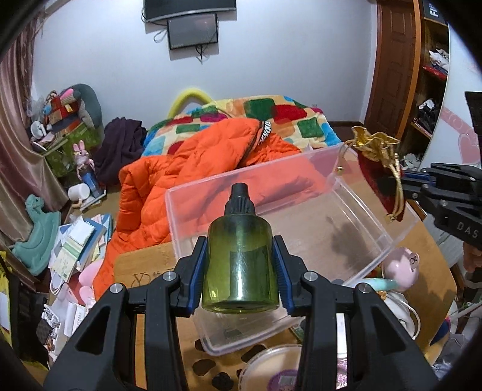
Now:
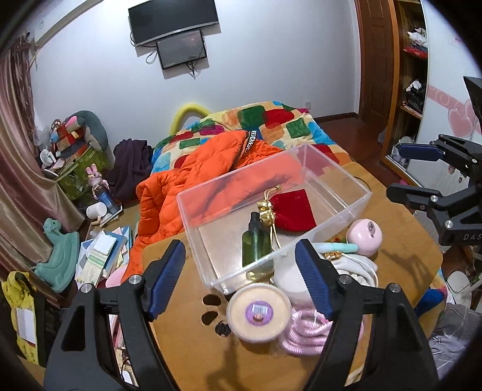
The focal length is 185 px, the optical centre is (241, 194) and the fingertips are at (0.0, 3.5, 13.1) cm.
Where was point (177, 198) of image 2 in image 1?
[166, 196]
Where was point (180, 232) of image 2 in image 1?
[165, 241]
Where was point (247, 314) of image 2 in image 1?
[271, 385]
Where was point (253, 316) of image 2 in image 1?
[279, 389]
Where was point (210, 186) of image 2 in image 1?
[211, 183]
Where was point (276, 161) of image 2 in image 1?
[298, 161]
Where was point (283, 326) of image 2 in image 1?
out of view
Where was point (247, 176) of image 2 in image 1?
[262, 175]
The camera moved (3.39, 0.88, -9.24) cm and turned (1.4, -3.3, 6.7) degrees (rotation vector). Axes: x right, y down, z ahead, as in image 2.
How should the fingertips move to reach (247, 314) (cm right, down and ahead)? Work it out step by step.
Same point in image 1: (271, 385)
Lens distortion: too large to triangulate
Estimated depth ≈ 16.0 cm
Right of the camera ≈ 0.7 cm
Down from the camera ≈ 12.3 cm
From the fingertips = (right, down, depth) − fingertips = (0.7, 12.3, 16.0) − (0.0, 3.5, 13.1) = (0.7, 8.8, 2.9) cm
If I closed now, would that point be between the fingertips? no
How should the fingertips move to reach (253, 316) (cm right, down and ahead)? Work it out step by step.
Same point in image 1: (279, 389)
Lens distortion: too large to triangulate
Estimated depth ≈ 15.8 cm
Right of the camera ≈ 1.2 cm
Down from the camera ≈ 12.4 cm
From the fingertips = (right, down, depth) − fingertips = (1.2, 12.4, 15.8) − (0.0, 3.5, 13.1) = (1.2, 8.9, 2.7) cm
If I closed now, would that point be between the fingertips? no
